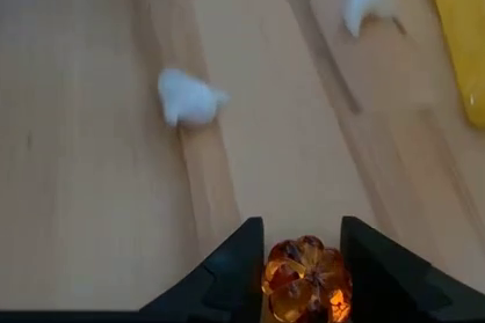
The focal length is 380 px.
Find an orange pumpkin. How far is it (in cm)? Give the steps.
Pixel: (306, 284)
Endpoints: (264, 296), (349, 275)
Size in the image = √((349 - 264)² + (296 - 275)²) = 88 px
Physical size ≈ 2.1 cm
Depth = focal length × physical size / size in the image = 380 × 2.1 / 88 = 9.1 cm
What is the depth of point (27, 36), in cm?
14.8
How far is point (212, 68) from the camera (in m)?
0.14
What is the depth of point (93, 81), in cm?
13.7
